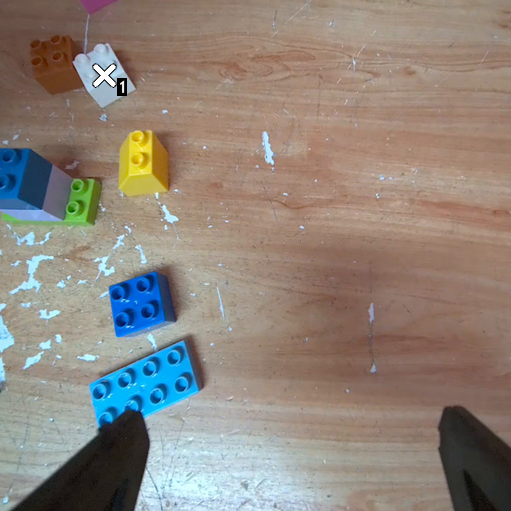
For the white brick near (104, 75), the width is 1.3in.
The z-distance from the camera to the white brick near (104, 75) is 9.5in.
